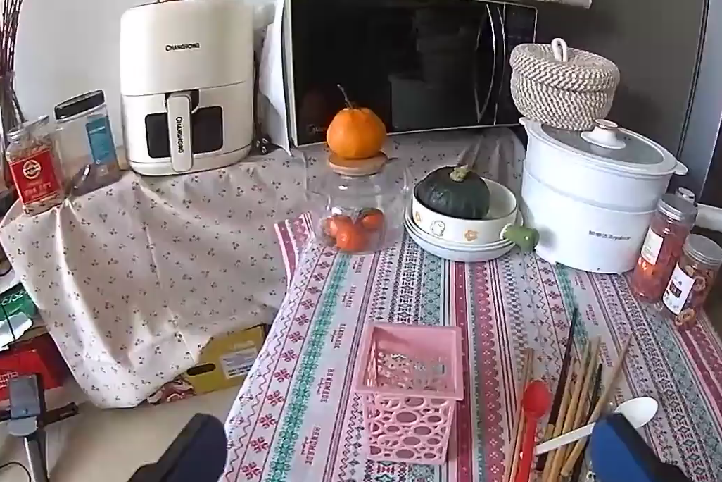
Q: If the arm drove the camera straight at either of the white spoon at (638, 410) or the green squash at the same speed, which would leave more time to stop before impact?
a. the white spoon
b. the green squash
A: b
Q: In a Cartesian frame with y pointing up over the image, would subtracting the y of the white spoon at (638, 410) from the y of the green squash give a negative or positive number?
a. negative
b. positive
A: b
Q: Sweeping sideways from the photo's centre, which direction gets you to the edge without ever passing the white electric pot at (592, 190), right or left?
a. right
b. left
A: b
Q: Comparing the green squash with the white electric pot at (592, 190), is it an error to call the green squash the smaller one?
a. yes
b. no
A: b
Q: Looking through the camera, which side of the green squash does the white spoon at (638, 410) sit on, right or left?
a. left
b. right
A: b
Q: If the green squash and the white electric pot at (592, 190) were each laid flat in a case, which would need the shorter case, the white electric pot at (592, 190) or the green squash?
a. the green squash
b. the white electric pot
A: a
